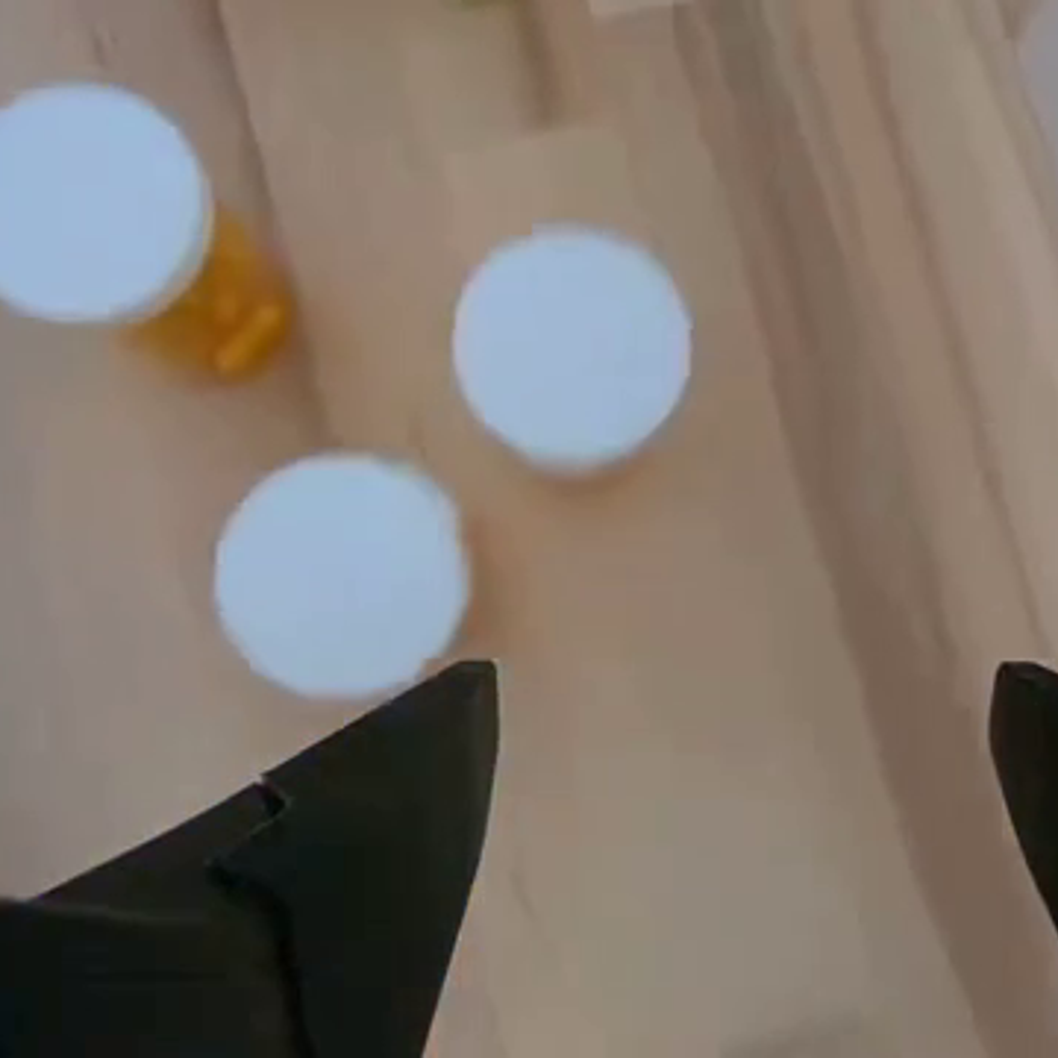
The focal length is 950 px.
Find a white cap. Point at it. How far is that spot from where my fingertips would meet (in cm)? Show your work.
Where the fingertips would meet: at (763, 698), depth ≈ 10.9 cm
White cap: at (80, 207), depth ≈ 17.6 cm
Ahead = object depth − fingertip depth = 17.6 − 10.9 = 6.7 cm
Right of the fingertips ≈ -12.1 cm
Down from the fingertips ≈ -8.0 cm
Straight-line distance = √(ahead² + right² + down²) = √(6.7² + (-12.1)² + (-8.0)²) = 16.0 cm
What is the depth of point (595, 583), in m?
0.243
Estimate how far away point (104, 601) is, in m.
0.233
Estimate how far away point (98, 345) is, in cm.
23.7
